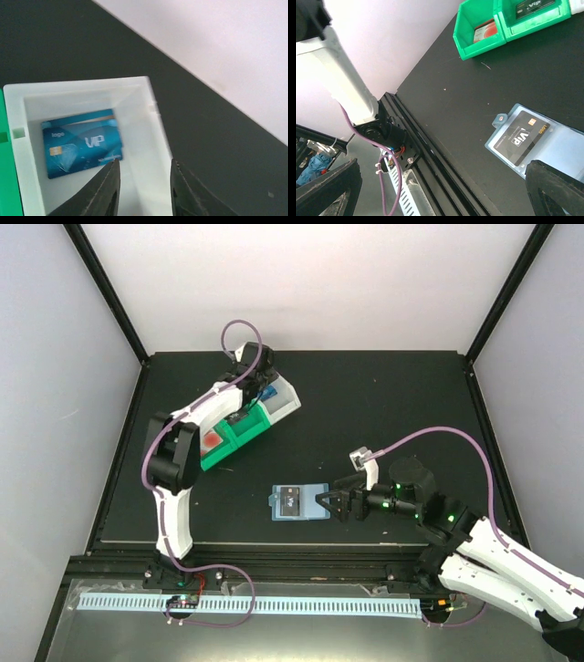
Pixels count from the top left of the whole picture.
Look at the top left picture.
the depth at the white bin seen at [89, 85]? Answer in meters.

It's about 0.152 meters away.

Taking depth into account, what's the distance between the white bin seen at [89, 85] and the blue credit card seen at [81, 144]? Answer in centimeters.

approx 8.4 centimeters

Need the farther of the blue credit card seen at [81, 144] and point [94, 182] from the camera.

The blue credit card seen at [81, 144] is the more distant one.

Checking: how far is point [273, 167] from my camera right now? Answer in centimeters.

Close to 38.6 centimeters.

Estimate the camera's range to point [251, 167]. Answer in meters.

0.349 meters or so.

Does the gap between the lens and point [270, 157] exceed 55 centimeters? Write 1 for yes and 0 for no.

0

